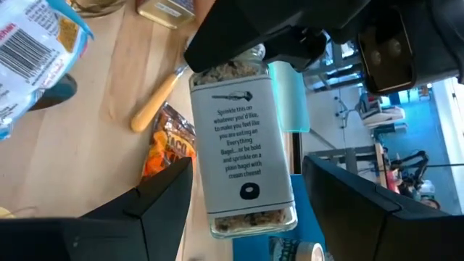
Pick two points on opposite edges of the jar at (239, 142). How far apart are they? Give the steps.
True size ≈ 4.0 cm
Opposite edges: (197, 150), (281, 136)
Apparent size = √((281 − 197)² + (150 − 136)²) = 85 px
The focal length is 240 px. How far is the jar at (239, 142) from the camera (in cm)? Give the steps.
Distance = focal length × true size / apparent size = 240 × 4.0 / 85 = 11.3 cm
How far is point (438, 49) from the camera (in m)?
0.124
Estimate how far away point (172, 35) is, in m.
0.337
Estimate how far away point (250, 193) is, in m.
0.108
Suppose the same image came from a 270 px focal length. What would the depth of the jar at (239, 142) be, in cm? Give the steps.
Distance = focal length × true size / apparent size = 270 × 4.0 / 85 = 12.7 cm
